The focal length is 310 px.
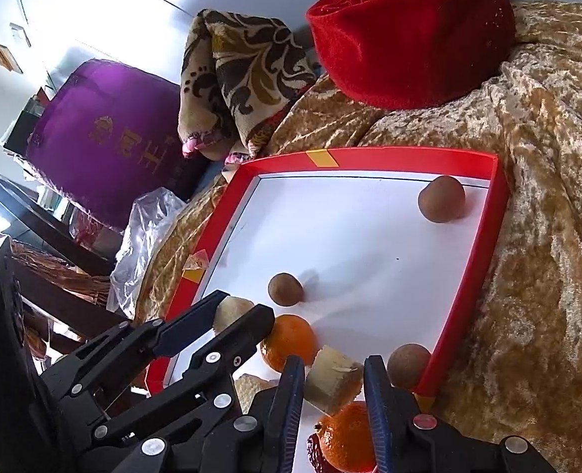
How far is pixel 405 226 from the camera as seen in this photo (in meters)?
0.167

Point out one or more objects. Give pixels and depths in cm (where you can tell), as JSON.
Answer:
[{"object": "cream-coloured chunk", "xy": [334, 382], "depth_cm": 10.8}, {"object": "dark red date", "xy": [321, 457]}]

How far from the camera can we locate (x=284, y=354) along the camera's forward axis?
0.519ft

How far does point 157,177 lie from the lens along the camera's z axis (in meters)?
0.467

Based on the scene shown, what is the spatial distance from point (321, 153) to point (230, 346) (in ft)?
0.486

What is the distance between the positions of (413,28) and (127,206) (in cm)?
47.4

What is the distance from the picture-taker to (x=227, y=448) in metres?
0.063

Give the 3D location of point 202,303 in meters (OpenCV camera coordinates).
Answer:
(-0.052, 0.037, 0.169)

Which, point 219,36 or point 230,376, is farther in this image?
point 219,36

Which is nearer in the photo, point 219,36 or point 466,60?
point 466,60

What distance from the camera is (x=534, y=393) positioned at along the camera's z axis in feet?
0.266

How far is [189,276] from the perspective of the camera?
0.304m

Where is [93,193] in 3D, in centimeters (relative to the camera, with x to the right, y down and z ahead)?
(-32.8, -8.4, 43.4)

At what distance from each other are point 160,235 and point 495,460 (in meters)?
0.450

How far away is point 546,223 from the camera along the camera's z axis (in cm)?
10.5

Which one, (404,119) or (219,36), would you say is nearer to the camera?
(404,119)

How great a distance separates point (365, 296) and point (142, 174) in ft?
1.397

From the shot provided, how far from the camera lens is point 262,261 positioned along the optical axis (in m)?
0.256
